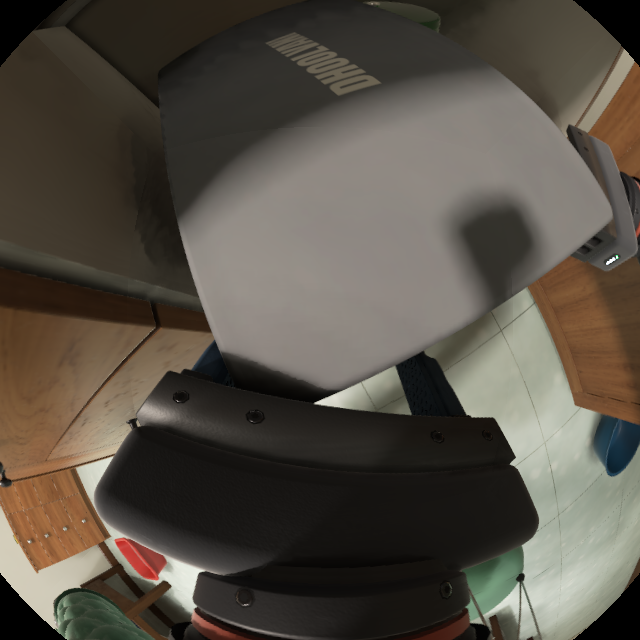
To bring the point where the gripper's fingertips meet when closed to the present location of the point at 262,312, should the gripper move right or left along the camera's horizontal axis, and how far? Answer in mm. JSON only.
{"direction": "left", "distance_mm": 26}

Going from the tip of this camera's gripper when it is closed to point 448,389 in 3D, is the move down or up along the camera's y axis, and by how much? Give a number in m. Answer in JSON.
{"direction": "down", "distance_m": 0.026}

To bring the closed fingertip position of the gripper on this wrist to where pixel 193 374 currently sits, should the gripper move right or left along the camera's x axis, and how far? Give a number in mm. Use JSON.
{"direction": "left", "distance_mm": 51}

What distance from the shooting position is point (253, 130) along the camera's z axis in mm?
82

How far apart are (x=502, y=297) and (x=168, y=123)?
7.47 inches

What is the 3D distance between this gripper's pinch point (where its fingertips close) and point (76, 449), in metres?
0.53

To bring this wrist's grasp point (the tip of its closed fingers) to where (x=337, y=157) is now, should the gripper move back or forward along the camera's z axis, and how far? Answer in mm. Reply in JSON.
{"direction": "back", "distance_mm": 77}

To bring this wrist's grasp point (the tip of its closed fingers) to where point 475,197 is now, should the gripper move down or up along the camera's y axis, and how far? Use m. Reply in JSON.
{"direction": "up", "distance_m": 0.049}

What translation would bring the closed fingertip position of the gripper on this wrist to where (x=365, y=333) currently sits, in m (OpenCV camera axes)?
(0.006, -0.002, -0.081)

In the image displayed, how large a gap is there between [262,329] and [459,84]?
0.15 metres

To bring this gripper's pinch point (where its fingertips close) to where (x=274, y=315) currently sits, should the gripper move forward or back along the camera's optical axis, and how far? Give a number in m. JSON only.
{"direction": "back", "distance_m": 0.076}

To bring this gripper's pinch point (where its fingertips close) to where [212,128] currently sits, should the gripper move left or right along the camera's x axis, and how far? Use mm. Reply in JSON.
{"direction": "left", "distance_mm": 61}

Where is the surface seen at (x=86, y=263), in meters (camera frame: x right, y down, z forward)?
(-0.102, -0.025, 0.071)

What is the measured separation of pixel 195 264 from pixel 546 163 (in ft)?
0.51

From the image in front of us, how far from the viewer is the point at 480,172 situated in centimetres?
6.6

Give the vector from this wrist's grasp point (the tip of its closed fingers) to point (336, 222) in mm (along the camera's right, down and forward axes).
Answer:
(-2, -37, -78)

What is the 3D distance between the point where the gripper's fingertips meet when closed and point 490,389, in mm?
607

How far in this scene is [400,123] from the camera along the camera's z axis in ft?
0.23

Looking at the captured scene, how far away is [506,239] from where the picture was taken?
6.4cm

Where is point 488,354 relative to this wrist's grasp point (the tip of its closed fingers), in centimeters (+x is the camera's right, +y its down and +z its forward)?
(43.6, 8.4, 38.5)
